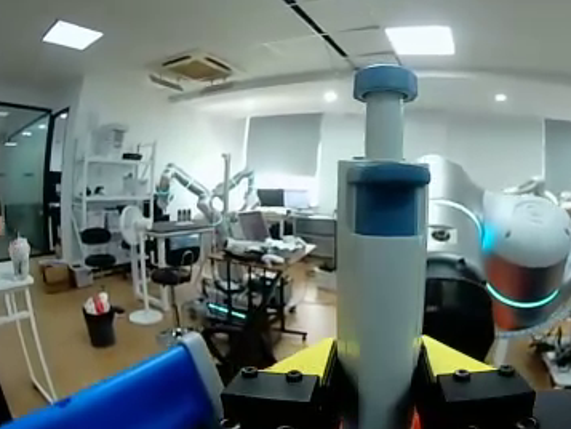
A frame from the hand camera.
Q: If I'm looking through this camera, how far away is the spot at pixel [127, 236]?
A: 2728 millimetres.
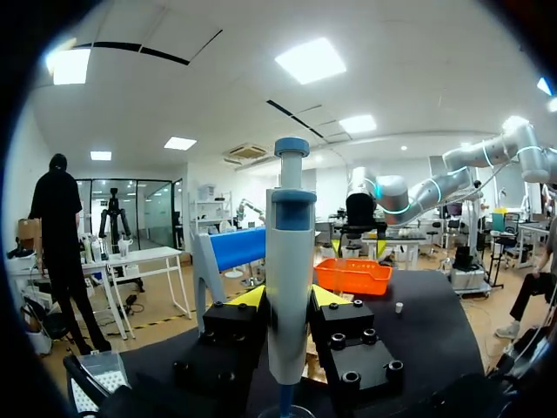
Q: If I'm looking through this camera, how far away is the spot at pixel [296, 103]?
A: 2291 millimetres.
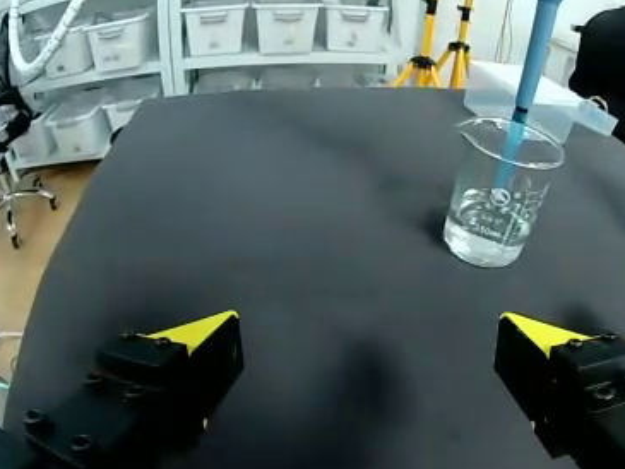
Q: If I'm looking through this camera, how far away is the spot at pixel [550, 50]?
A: 1797 millimetres.
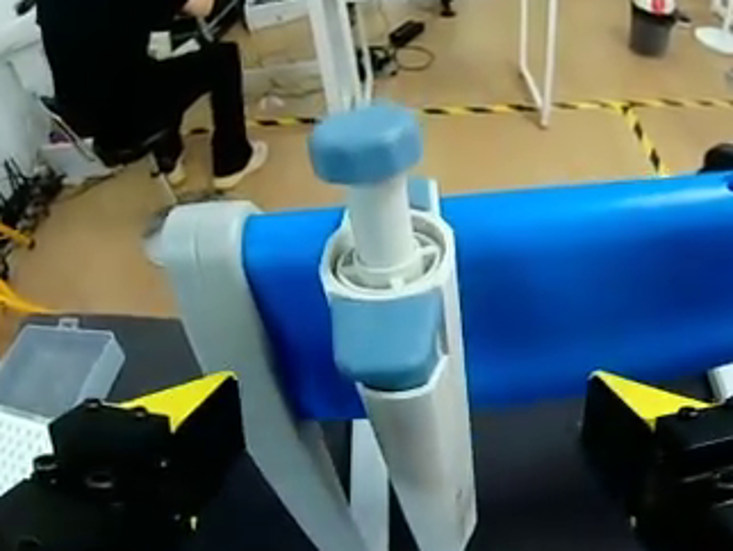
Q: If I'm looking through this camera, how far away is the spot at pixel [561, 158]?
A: 1619 millimetres.
